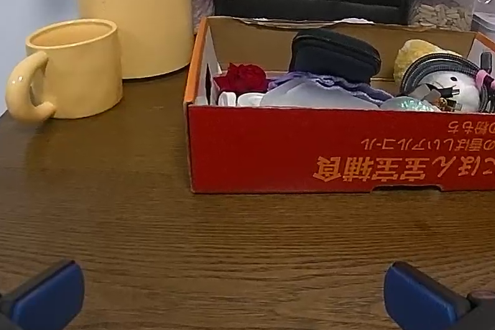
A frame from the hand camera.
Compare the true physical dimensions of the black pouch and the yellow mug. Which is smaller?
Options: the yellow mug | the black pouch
the black pouch
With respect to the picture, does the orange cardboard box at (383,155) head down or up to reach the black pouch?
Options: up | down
up
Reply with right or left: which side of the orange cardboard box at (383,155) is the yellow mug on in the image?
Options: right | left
left
